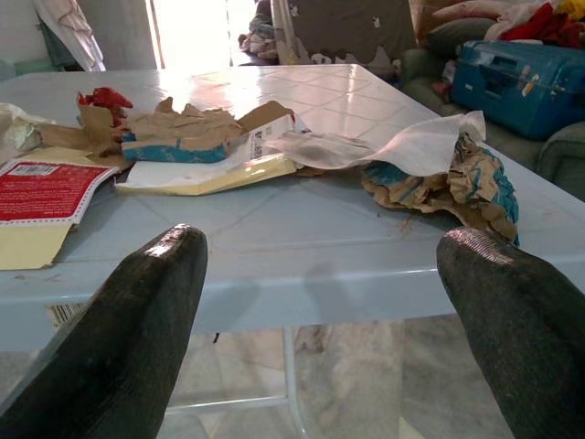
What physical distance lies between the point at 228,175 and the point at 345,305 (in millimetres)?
148

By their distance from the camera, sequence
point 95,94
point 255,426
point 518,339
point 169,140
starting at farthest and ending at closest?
point 255,426 → point 95,94 → point 169,140 → point 518,339

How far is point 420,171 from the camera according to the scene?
0.245 m

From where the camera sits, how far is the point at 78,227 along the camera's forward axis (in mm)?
251

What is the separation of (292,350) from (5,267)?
2.071 ft

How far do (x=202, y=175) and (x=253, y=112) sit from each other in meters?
0.141

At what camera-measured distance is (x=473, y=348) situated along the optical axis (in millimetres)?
87

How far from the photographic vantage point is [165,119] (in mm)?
398

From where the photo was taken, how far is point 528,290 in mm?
68

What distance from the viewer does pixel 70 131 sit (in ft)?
1.334

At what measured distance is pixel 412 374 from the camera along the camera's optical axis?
999mm

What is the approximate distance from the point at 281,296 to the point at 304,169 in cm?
14.5

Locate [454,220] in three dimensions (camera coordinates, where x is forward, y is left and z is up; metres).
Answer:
(0.274, -0.119, -0.004)

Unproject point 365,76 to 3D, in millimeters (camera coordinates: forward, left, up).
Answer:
(807, -156, 302)

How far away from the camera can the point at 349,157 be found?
310 millimetres

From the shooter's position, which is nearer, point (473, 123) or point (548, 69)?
point (473, 123)

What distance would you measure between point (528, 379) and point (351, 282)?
0.517 ft

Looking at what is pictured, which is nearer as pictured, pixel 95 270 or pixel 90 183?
pixel 95 270

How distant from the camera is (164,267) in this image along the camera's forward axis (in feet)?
0.243

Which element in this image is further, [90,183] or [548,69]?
[548,69]

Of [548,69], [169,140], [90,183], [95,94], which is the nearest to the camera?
[90,183]

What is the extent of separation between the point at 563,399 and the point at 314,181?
279 mm

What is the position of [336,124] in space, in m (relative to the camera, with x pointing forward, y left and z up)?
(0.502, -0.059, 0.122)
